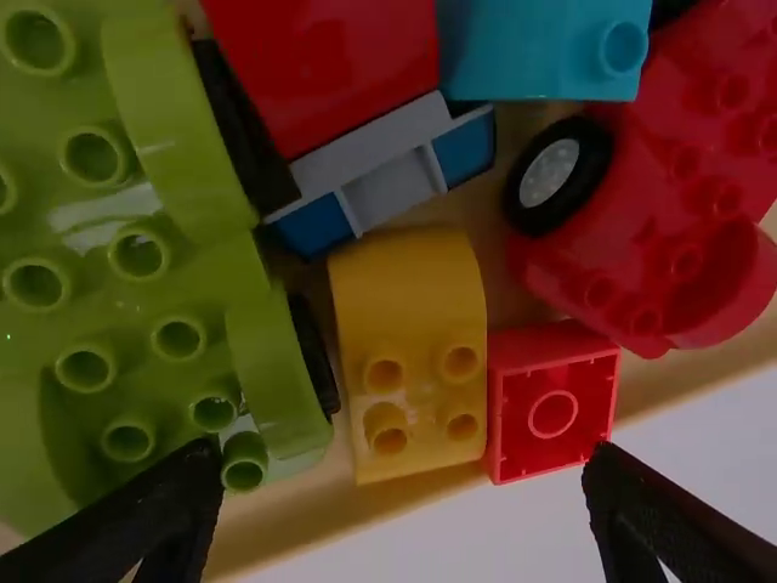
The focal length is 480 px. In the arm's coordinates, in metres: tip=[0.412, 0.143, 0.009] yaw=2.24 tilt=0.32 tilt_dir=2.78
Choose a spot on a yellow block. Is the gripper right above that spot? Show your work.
Yellow block: pixel (409, 352)
Spot straight below the gripper: (387, 438)
Offset right in the image ≈ 0.006 m
Offset up in the image ≈ 0.020 m
Image right, in the arm's axes = (cos(yaw), sin(yaw)) = (cos(2.24), sin(2.24)) = (-0.620, 0.784)
Image up, in the arm's axes = (-sin(yaw), cos(yaw)) = (-0.784, -0.620)
Move = offset right · image right + offset up · image up = 0.006 · (-0.620, 0.784) + 0.020 · (-0.784, -0.620) = (-0.019, -0.008) m
Target = tip + move = (0.412, 0.143) + (-0.019, -0.008) = (0.393, 0.135) m
Distance to move = √((-0.019)² + (-0.008)²) = 0.021 m
Lined up (within 0.02 m)? 0.021 ≥ 0.02, so no
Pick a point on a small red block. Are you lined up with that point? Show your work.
Small red block: pixel (553, 405)
Spot straight below the gripper: (387, 438)
Offset right in the image ≈ 0.043 m
Offset up in the image ≈ 0.001 m
Image right, in the arm's axes = (cos(yaw), sin(yaw)) = (cos(2.24), sin(2.24)) = (-0.620, 0.784)
Image up, in the arm's axes = (-sin(yaw), cos(yaw)) = (-0.784, -0.620)
Move = offset right · image right + offset up · image up = 0.043 · (-0.620, 0.784) + 0.001 · (-0.784, -0.620) = (-0.027, 0.033) m
Target = tip + move = (0.412, 0.143) + (-0.027, 0.033) = (0.385, 0.176) m
Distance to move = √((-0.027)² + 0.033²) = 0.043 m
Lined up (within 0.02 m)? 0.043 ≥ 0.02, so no
